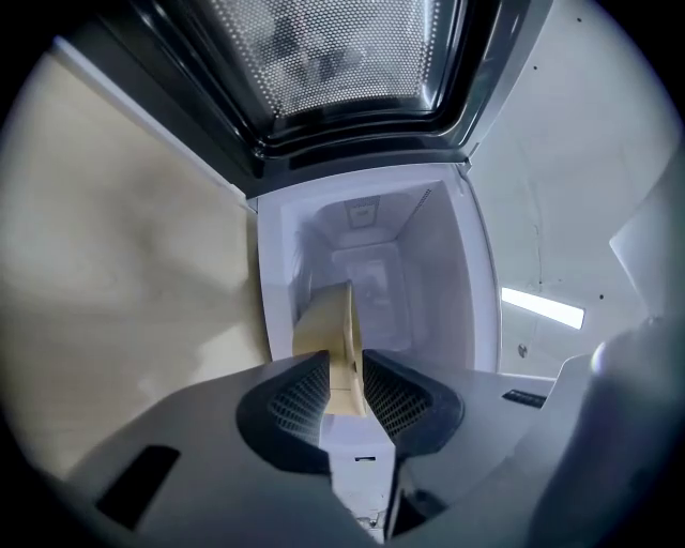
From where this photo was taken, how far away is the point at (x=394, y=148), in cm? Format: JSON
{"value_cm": 11.5}
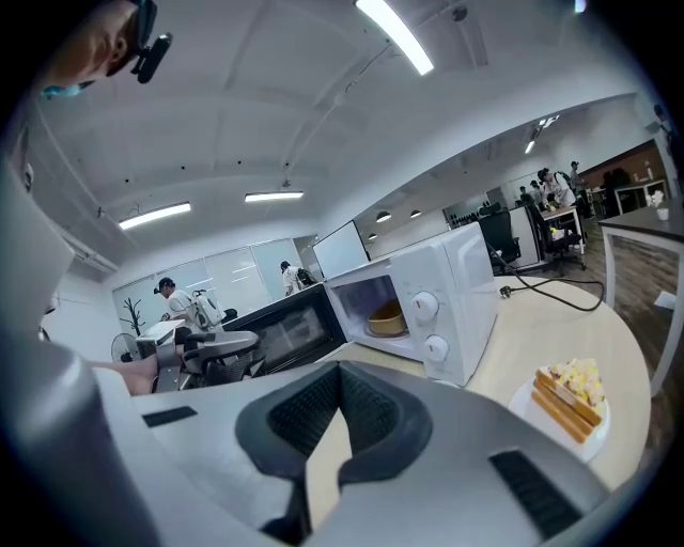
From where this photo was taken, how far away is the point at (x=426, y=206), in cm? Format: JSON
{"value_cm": 339.0}
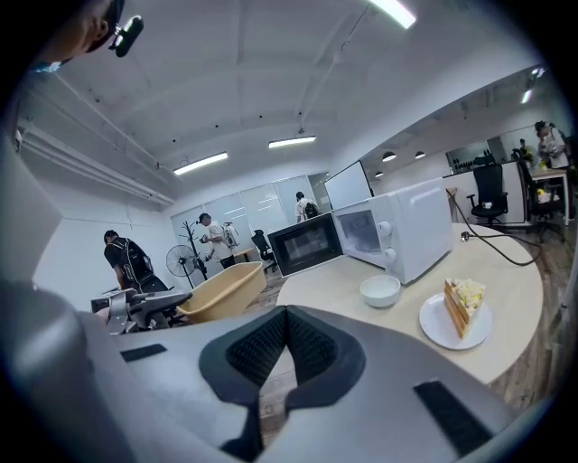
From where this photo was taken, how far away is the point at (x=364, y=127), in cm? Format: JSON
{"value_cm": 264.2}
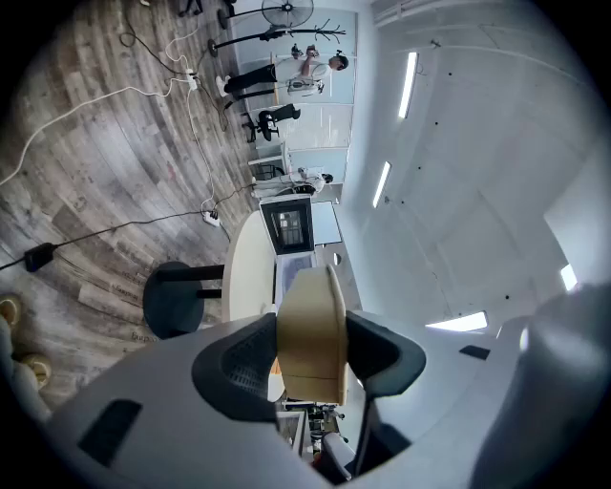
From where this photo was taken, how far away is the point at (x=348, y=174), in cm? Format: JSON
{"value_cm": 397.9}
